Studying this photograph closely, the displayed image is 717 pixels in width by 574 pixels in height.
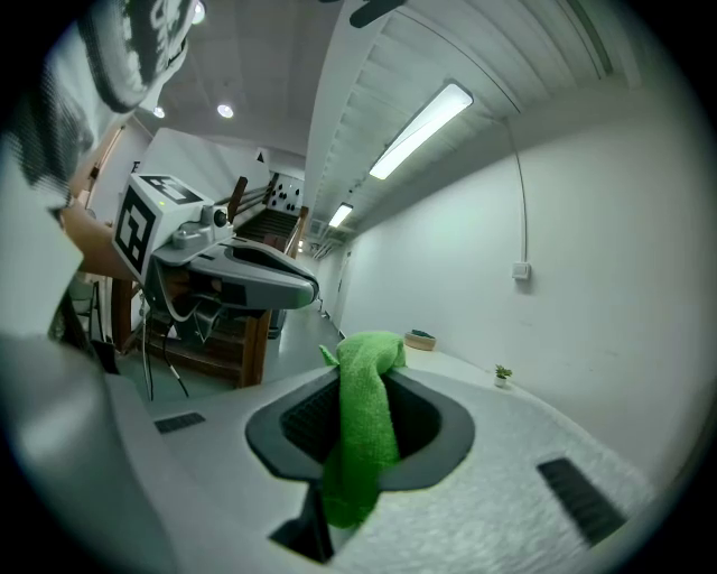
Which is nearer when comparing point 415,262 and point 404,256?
point 415,262

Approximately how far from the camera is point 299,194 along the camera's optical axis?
20.031ft

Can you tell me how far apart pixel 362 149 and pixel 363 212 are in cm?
169.4

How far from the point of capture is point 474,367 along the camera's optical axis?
83.0cm

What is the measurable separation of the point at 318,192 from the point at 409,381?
10.946 ft

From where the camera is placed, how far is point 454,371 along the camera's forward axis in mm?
750

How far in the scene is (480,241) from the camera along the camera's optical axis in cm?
100.5

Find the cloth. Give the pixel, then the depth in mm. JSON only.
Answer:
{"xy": [364, 432], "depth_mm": 63}

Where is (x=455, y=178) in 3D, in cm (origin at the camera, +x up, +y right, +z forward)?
(97.1, 87.1, 128.9)

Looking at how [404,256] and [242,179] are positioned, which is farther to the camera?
[242,179]

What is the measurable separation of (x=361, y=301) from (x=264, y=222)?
366.6 centimetres

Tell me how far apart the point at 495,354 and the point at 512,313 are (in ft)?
0.81

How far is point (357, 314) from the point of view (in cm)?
277.1

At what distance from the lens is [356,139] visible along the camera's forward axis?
1.53 m

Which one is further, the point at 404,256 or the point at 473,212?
the point at 404,256

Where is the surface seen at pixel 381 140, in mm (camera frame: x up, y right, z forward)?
(1546, 224, 1493)

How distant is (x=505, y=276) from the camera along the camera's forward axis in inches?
31.59

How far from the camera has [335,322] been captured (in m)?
3.95
